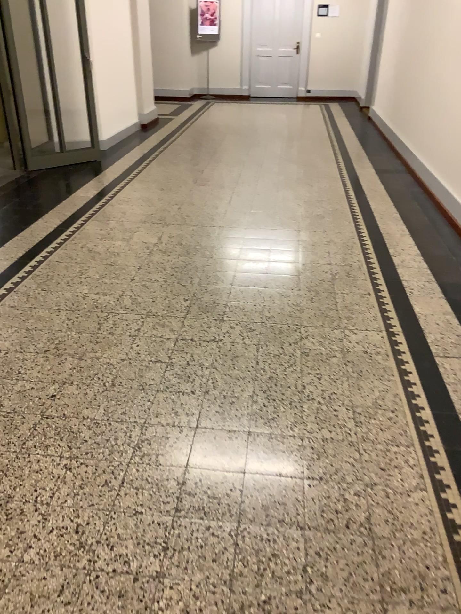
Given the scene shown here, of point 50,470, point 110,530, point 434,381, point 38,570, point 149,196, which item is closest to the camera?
point 38,570

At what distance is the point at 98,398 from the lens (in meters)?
2.09

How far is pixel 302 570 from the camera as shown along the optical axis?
1.42 metres

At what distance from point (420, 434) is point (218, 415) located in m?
0.76

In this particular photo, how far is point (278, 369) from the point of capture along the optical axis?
7.47 ft

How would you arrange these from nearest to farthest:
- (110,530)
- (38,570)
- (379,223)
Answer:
1. (38,570)
2. (110,530)
3. (379,223)

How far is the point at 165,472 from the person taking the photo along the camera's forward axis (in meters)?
1.74

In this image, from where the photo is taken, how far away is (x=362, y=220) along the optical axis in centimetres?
400

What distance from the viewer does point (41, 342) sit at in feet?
8.03

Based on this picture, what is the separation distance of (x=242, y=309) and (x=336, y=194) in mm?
2296

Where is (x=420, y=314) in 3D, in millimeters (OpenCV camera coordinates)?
(997, 73, 2676)

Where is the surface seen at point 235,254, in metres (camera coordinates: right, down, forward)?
(0.04, -0.31, 3.39)

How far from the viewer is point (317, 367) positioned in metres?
2.29

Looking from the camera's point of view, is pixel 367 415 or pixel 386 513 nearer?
pixel 386 513

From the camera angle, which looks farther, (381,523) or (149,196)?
(149,196)

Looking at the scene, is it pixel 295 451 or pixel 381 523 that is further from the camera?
pixel 295 451

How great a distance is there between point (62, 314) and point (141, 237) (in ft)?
3.68

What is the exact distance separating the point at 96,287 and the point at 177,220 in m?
1.19

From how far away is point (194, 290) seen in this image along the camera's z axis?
2.93m

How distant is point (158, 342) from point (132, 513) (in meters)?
0.98

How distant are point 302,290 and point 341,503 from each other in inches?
58.7

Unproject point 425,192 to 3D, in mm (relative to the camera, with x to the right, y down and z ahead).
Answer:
(1752, -973, 4586)

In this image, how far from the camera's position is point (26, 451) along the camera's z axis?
71.5 inches
